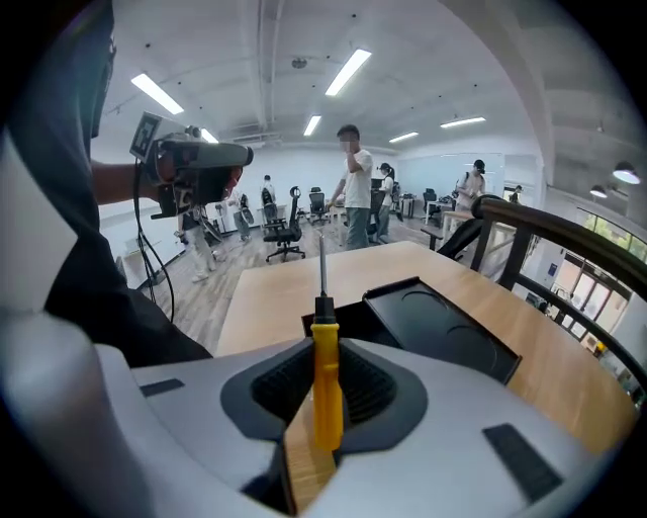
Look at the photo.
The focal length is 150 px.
Check whether the distance from the camera to the yellow handle is below 20 centimeters. Reply YES or NO. YES
Quick check: how far is point x=458, y=326 from point x=303, y=393? ~24 centimeters
